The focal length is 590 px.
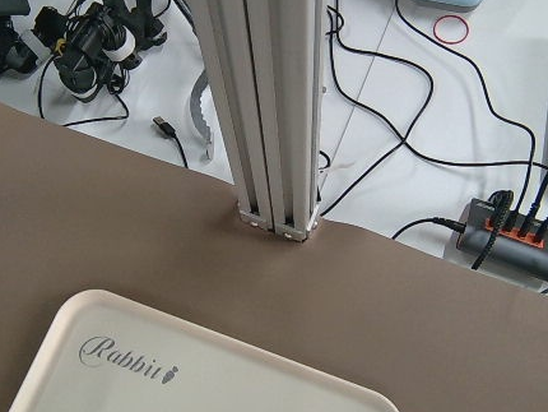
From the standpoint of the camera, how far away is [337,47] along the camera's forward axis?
74.2cm

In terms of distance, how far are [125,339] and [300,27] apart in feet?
1.10

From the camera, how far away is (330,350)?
1.619ft

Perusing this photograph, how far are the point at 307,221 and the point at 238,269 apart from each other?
7.9 cm

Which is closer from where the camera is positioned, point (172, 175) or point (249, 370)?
point (249, 370)

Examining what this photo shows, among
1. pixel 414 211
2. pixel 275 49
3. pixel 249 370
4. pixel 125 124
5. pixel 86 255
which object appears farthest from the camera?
pixel 125 124

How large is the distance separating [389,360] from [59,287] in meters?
0.30

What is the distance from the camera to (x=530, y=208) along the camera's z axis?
58.8cm

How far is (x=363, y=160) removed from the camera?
0.68m

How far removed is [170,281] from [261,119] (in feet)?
0.73

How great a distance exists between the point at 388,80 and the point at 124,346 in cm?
43.8

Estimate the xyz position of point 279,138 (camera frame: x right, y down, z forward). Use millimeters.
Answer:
(4, -43, 375)

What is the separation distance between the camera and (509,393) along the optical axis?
0.47m

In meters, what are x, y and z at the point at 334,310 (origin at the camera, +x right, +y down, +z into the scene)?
(0.051, 0.089, 0.506)

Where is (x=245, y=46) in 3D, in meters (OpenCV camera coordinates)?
(-0.015, -0.080, 0.295)

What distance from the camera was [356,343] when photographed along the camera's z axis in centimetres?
49.5

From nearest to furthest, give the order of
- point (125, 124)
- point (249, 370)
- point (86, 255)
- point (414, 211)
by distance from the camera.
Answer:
point (249, 370)
point (86, 255)
point (414, 211)
point (125, 124)

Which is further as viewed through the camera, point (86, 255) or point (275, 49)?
point (86, 255)

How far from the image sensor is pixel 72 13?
0.76 meters

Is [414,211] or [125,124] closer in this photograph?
[414,211]

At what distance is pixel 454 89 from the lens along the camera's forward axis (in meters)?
0.71

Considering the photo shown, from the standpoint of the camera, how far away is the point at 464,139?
2.240 feet

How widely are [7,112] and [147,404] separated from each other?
33.5 centimetres
